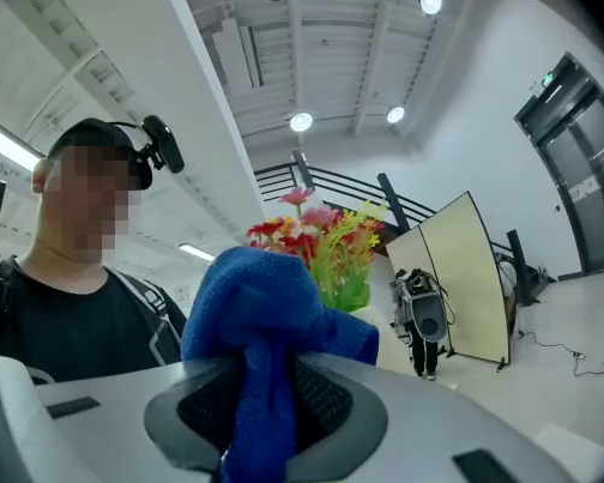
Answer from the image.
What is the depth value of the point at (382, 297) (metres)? About 4.348 metres
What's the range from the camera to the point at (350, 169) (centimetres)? About 555.9 centimetres
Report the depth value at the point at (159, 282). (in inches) About 165.2 inches
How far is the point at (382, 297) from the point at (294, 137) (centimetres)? About 552.6 centimetres
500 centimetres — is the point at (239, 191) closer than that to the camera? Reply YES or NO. YES
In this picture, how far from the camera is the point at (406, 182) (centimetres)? About 546.0 centimetres
